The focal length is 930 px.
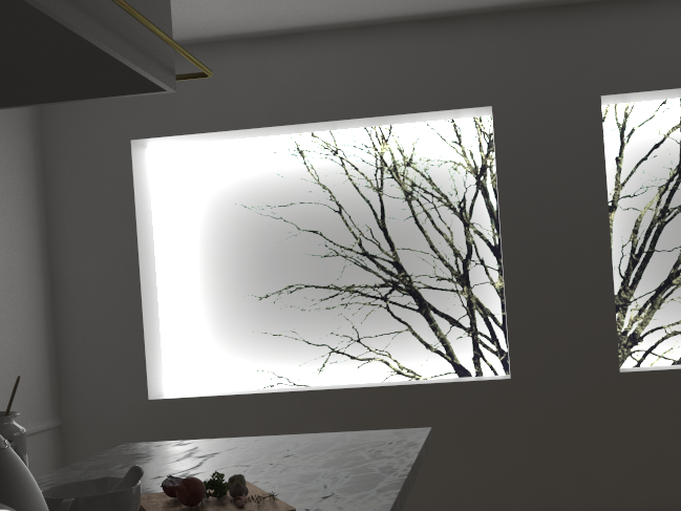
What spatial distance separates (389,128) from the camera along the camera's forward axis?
4790mm

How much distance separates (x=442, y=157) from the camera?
4739mm

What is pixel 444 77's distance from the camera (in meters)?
4.35

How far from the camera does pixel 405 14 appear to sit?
4271 mm

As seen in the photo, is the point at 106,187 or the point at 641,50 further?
the point at 106,187

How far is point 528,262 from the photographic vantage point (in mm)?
4241

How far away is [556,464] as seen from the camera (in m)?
4.17

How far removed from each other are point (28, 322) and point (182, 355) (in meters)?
0.85

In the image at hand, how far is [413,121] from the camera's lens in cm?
454

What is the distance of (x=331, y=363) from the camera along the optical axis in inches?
188

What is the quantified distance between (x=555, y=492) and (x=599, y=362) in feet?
2.07

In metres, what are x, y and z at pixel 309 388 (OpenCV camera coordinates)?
(-0.15, 0.64, 4.47)

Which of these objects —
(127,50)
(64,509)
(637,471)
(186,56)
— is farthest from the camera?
(637,471)

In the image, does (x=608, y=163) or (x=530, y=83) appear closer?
(x=530, y=83)

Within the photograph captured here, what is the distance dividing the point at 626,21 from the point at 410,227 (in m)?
1.41

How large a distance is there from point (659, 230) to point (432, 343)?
1254 millimetres

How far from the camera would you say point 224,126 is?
4.51m

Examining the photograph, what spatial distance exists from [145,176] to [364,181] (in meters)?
1.10

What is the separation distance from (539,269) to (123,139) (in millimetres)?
2090

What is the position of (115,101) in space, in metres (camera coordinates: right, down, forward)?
(-1.08, -0.74, 4.60)

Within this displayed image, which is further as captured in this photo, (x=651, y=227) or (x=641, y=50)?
(x=651, y=227)

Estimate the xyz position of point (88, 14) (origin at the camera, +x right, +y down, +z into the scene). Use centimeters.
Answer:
(-37, -35, 140)

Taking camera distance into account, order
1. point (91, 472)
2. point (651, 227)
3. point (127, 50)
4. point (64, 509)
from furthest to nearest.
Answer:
point (651, 227) → point (91, 472) → point (127, 50) → point (64, 509)
